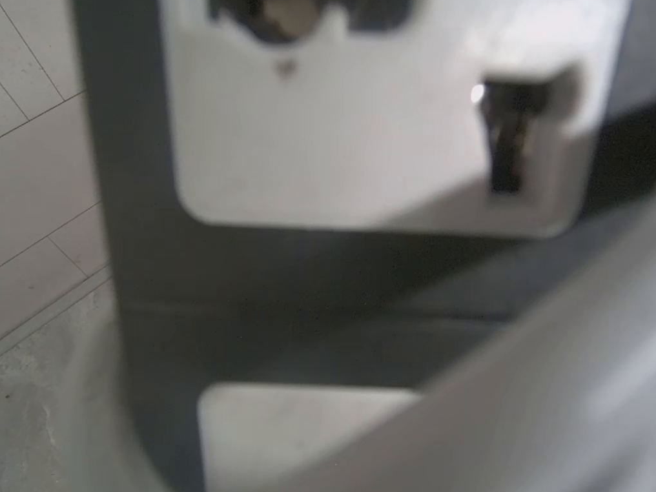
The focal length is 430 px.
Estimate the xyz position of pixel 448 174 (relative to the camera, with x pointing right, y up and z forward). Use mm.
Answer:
(13, 7, 47)

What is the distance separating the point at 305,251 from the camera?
0.166 feet

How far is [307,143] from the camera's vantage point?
47 millimetres

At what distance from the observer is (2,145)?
0.453 meters

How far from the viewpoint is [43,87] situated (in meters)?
0.442

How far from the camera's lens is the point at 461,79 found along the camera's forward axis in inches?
1.77

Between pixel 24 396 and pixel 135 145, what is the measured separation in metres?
0.555

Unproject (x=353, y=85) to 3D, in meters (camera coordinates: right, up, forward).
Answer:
(0.003, 0.016, 0.046)

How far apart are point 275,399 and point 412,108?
0.038 meters

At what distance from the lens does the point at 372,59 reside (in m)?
0.045

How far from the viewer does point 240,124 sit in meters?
0.048

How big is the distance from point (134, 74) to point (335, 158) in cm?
2.3

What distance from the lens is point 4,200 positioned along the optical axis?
0.488 metres

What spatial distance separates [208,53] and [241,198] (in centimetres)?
1.5

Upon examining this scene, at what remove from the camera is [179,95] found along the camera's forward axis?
4.8 centimetres

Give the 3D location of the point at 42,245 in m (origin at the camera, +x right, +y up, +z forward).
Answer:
(-0.350, 0.000, 0.550)

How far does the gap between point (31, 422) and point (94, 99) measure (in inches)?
21.32

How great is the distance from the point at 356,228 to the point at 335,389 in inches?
0.82
